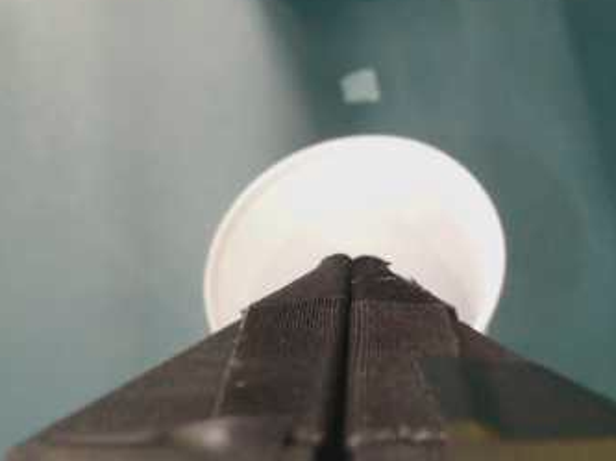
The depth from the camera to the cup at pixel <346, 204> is 33.3 cm.
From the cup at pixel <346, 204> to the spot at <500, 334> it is 6.7 cm.
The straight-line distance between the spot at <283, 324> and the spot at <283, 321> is 0.1 cm.
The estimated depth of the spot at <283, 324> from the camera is 9.3 cm.
